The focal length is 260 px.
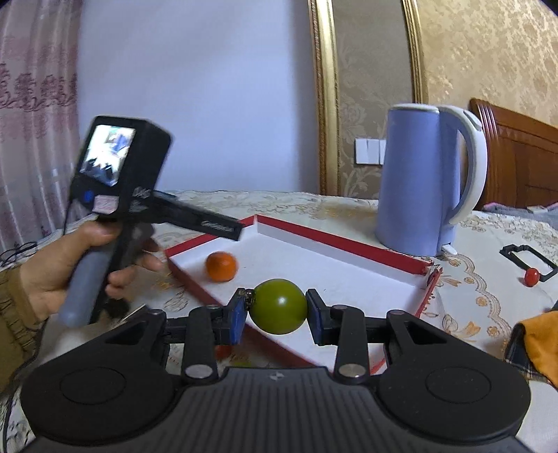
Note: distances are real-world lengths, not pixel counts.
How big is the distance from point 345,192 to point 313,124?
0.29 m

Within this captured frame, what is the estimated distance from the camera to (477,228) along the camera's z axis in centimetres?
43.6

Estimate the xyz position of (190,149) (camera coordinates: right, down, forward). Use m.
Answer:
(-0.362, -0.355, 1.038)

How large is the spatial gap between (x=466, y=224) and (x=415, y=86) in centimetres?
57.7

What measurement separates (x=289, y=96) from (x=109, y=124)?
873 millimetres

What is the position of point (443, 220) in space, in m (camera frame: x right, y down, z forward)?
(0.252, -0.018, 0.335)

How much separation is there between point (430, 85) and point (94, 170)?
1.08 metres

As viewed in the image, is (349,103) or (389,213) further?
(349,103)

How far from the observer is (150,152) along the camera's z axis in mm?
180

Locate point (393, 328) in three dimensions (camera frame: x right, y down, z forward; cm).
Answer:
(3.9, 3.2, 7.6)

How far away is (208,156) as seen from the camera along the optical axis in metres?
1.04

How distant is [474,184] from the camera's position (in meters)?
0.27

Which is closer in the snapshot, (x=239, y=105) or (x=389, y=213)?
(x=389, y=213)

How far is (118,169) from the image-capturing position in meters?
0.17

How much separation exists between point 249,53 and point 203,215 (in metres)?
0.93

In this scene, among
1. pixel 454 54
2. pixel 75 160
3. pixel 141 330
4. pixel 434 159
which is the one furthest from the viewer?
pixel 75 160

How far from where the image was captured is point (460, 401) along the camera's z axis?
3.7cm

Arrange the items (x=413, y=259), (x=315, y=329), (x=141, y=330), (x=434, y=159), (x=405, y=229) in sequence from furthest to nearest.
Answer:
(x=405, y=229)
(x=434, y=159)
(x=413, y=259)
(x=315, y=329)
(x=141, y=330)

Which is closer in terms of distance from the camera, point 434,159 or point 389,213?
point 434,159

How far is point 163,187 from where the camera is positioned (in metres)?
1.12

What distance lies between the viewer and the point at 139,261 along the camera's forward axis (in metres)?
0.23

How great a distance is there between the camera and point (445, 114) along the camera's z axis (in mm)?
281

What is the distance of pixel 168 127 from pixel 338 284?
3.377ft
